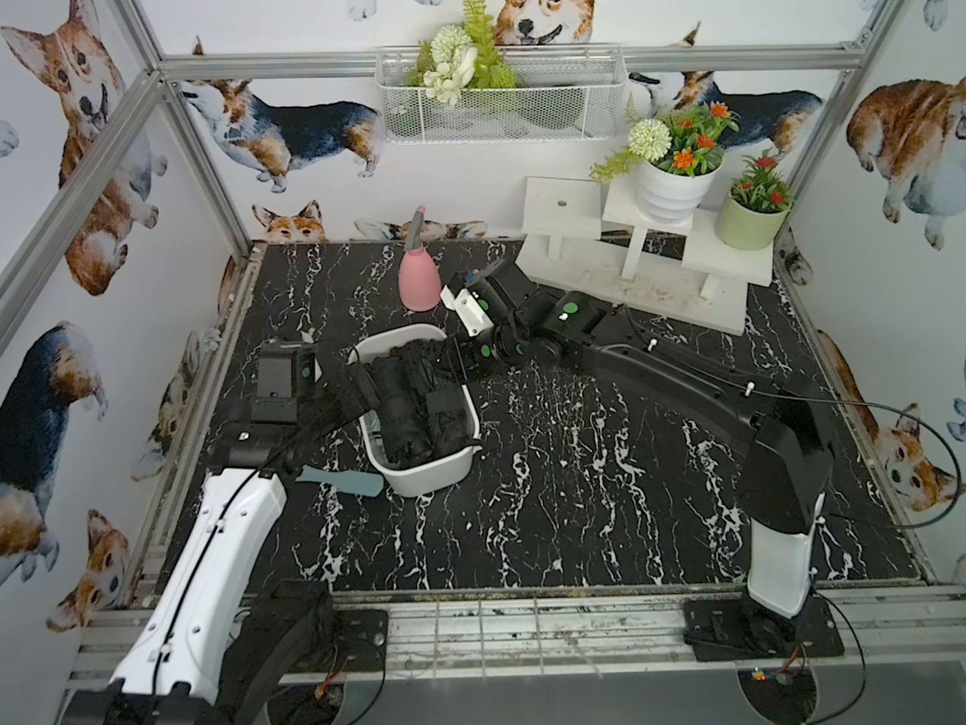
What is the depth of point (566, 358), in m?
0.595
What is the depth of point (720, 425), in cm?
50.8
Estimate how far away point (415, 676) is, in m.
0.730
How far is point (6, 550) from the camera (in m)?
0.639
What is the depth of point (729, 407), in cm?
50.0
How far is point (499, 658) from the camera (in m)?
0.741
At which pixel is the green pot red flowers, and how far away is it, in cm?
(751, 213), 94.2 cm
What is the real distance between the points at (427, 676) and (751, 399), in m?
0.565
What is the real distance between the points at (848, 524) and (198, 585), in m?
0.893
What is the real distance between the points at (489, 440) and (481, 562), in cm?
19.1
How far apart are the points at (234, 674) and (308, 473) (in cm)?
40.6
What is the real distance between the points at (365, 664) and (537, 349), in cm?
50.3
